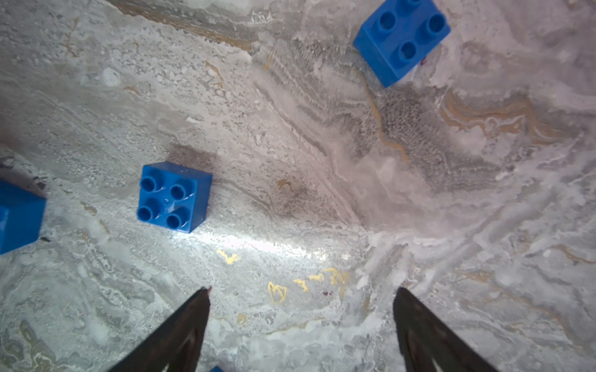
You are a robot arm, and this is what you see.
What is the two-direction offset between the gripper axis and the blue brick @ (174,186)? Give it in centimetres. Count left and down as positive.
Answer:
(6.9, -3.4)
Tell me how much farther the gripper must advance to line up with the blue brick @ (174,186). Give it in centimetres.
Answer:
3.9
